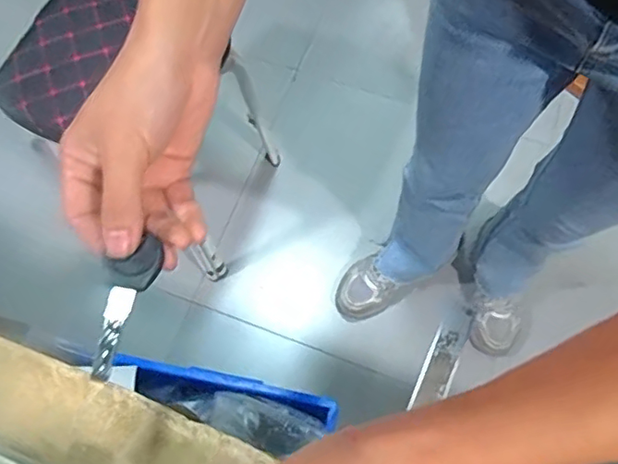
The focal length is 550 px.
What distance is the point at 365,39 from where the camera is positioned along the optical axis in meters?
1.42

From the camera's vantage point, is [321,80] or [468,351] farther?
[321,80]

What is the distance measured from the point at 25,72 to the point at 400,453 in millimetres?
737

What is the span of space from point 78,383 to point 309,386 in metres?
0.76

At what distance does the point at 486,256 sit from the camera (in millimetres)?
982

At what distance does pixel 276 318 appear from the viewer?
3.673ft

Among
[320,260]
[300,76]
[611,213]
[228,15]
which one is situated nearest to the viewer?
[228,15]

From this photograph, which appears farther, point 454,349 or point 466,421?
point 454,349

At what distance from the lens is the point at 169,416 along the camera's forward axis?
325 mm

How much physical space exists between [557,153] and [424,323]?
0.54m

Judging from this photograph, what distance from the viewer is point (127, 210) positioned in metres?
0.26

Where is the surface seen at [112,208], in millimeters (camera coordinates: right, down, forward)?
(-95, -11, 264)

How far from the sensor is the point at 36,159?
5.808 ft

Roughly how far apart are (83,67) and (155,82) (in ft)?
1.83

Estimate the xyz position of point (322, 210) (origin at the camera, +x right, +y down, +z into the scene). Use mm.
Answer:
(30, -48, 1218)

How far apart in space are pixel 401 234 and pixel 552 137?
0.949 ft

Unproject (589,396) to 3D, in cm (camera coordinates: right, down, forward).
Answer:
(10.5, 6.1, 21.0)

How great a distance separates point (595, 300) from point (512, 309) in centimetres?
15.8

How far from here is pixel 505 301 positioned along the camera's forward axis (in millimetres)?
1038

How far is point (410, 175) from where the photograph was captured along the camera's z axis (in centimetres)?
81.4

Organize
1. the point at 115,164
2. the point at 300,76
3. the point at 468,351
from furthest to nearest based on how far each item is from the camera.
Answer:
the point at 300,76 → the point at 468,351 → the point at 115,164

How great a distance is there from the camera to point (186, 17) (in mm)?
270

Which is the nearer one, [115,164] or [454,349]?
[115,164]
